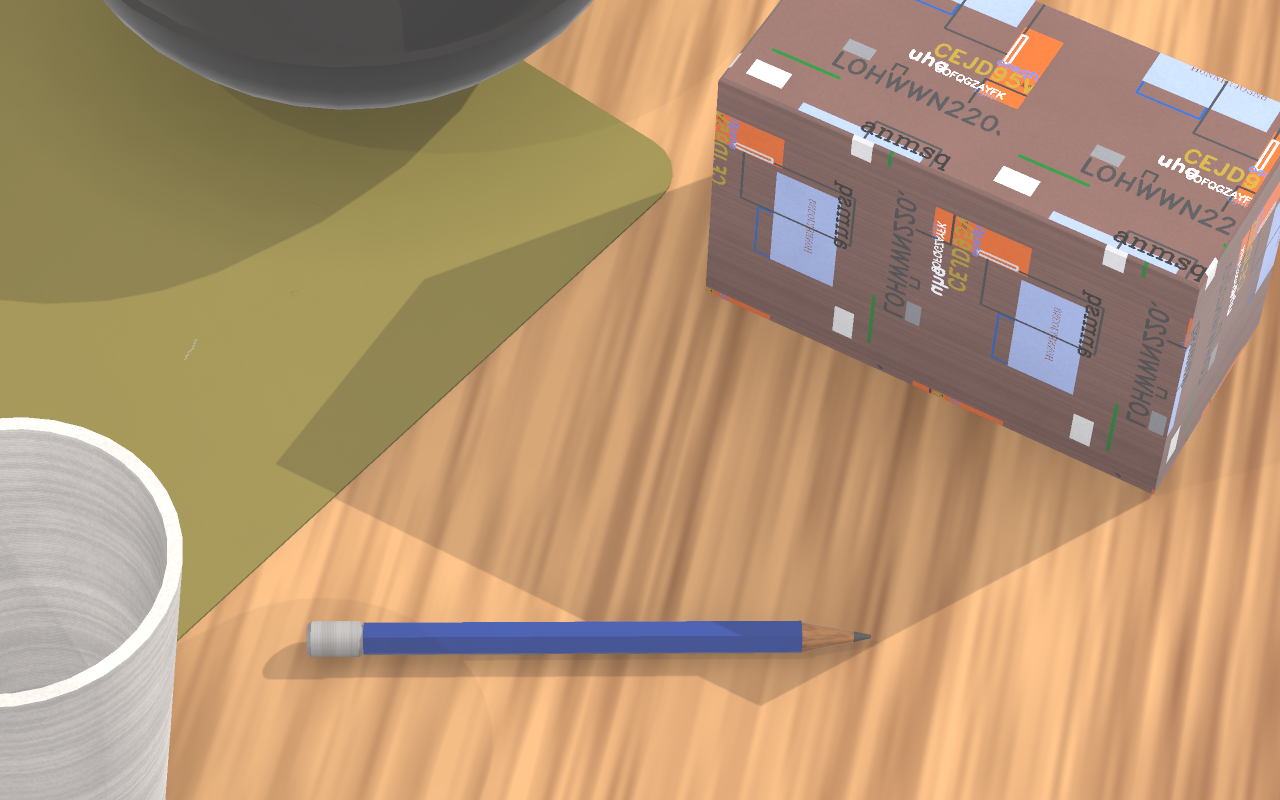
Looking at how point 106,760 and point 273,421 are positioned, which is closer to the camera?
point 106,760

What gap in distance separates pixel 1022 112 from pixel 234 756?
226 mm

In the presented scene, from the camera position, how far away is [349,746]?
819 millimetres

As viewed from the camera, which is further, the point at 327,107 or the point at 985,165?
the point at 327,107

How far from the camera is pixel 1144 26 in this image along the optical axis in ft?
3.151

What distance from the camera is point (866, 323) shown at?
877 millimetres

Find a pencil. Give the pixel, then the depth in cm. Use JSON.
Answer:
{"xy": [570, 637], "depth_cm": 83.0}

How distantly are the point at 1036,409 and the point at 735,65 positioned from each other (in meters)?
0.107

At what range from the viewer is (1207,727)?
2.717 ft

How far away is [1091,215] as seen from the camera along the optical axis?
820mm

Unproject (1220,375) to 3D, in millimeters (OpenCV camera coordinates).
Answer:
(136, -6, 881)

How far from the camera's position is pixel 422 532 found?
0.856 meters

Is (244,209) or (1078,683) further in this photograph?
(244,209)

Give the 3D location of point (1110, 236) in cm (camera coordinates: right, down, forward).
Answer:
(10.3, -3.6, 81.6)

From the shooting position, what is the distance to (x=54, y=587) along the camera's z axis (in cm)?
78.6

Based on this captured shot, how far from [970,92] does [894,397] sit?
0.081 metres

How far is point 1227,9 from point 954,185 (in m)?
0.170

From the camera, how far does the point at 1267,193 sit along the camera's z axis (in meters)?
0.834
